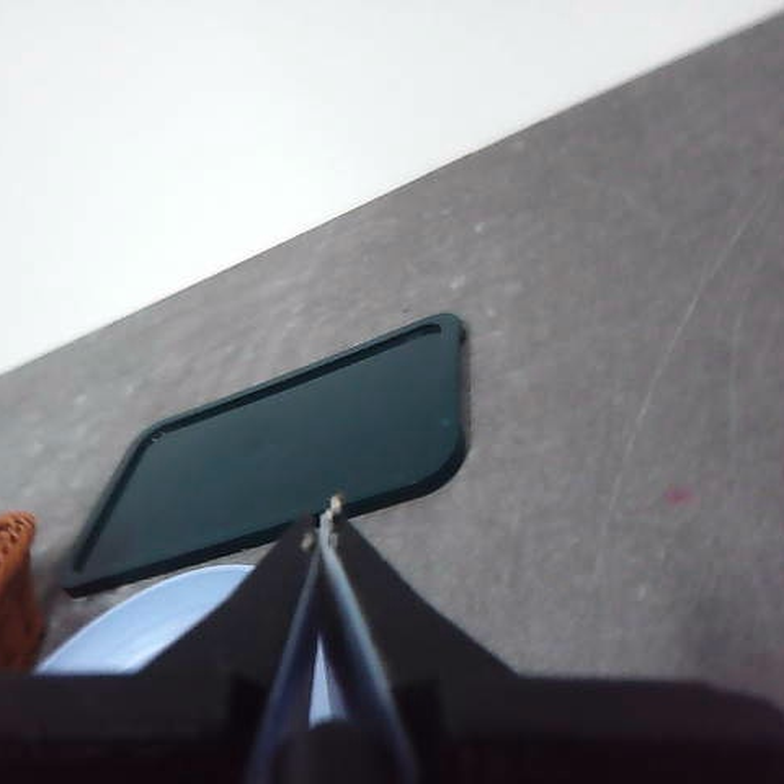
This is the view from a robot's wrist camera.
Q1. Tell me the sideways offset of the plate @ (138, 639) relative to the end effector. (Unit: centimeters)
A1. left by 8.7

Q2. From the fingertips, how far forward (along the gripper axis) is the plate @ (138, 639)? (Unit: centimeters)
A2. 17.8

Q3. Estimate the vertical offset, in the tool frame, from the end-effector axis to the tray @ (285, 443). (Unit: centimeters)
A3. down by 12.1

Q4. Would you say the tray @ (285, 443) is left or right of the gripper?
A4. left

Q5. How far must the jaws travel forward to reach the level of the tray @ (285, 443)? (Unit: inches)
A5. 11.9

